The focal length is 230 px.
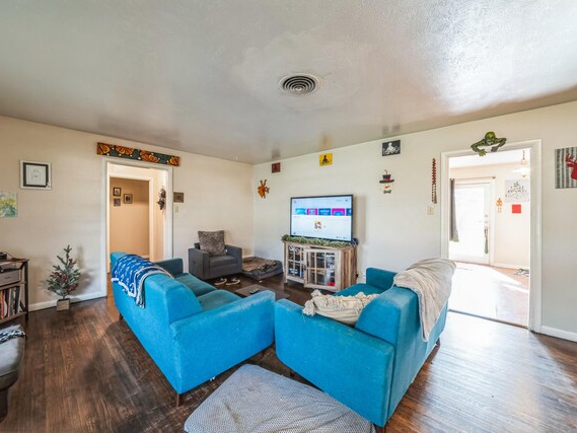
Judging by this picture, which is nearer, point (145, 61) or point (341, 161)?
point (145, 61)

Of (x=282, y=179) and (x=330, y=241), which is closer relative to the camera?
(x=330, y=241)

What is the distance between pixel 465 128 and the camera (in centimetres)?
295

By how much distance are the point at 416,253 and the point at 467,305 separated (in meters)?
0.97

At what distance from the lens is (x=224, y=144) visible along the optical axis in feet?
12.9

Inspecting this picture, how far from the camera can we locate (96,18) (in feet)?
4.42

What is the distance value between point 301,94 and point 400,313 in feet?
6.55

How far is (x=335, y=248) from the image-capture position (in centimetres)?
365

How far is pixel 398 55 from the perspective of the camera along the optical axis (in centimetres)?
166

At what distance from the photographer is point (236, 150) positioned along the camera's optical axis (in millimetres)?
4317

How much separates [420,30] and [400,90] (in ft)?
2.46

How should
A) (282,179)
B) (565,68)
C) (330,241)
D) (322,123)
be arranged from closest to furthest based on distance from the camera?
(565,68) < (322,123) < (330,241) < (282,179)

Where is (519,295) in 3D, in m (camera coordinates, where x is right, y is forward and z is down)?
(3.53, 3.59, 1.21)

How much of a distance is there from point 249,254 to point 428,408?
454 centimetres

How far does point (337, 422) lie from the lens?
142cm

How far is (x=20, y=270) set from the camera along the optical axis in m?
2.63

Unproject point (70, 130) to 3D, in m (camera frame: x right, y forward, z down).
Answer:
(-3.04, 3.23, -1.20)

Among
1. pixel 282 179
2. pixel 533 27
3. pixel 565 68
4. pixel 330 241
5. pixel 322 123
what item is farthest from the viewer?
pixel 282 179

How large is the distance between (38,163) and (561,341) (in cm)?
639

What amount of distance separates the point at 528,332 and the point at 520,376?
104 centimetres

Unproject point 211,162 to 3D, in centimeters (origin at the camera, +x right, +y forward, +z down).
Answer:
(-161, 486, -113)

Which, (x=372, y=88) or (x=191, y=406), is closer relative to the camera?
(x=191, y=406)

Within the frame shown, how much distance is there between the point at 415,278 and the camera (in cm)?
159
